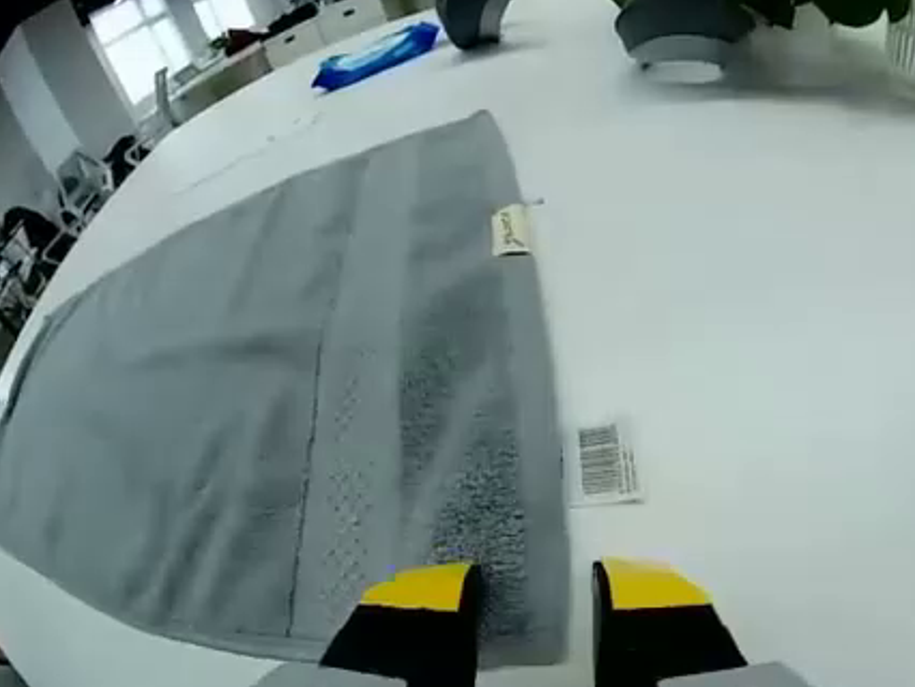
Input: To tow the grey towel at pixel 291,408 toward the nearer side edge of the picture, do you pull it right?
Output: No
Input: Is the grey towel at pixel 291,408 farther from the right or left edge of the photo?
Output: Right
